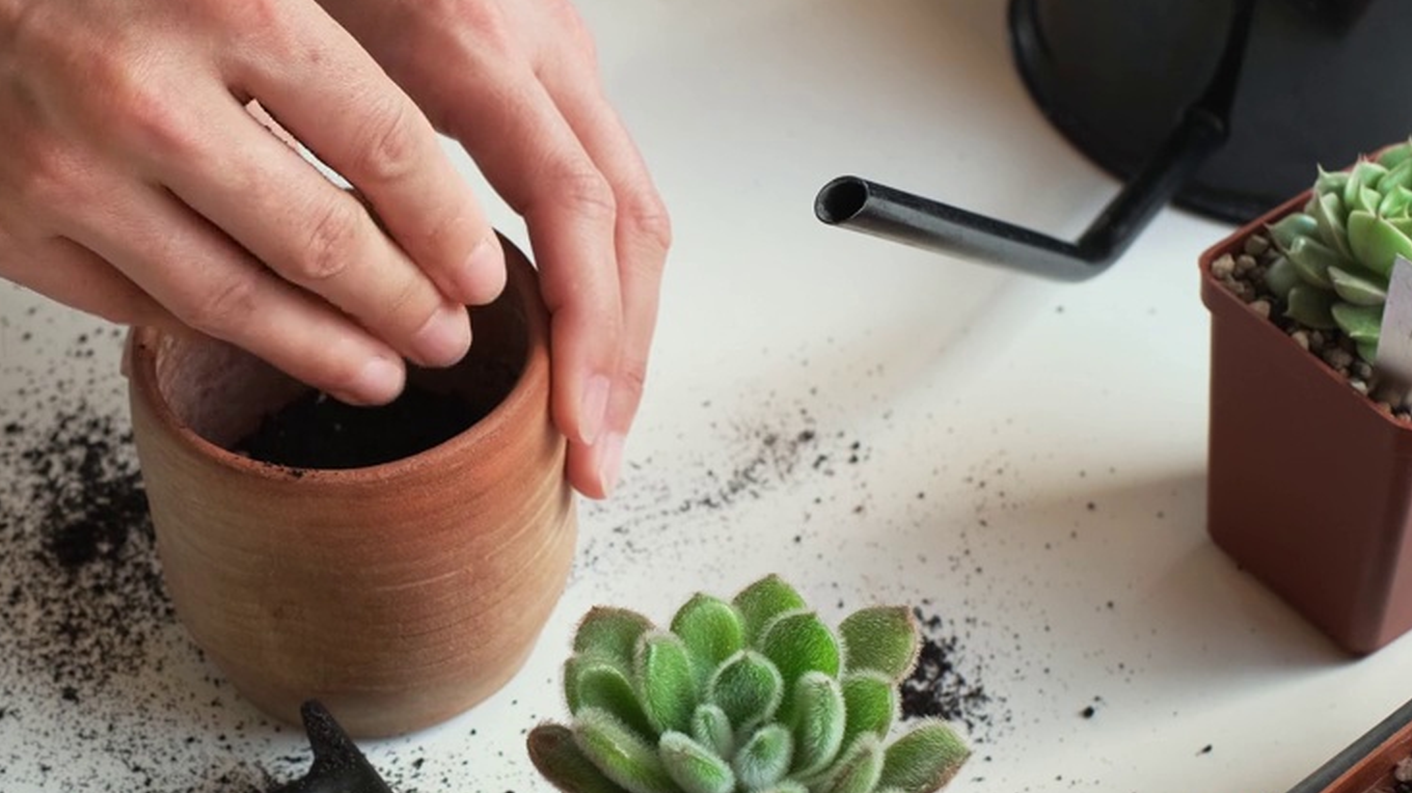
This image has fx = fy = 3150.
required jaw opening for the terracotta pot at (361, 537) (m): 0.095
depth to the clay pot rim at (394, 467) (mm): 668
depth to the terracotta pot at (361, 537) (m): 0.678
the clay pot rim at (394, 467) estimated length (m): 0.084
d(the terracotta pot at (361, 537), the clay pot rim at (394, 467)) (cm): 1.9
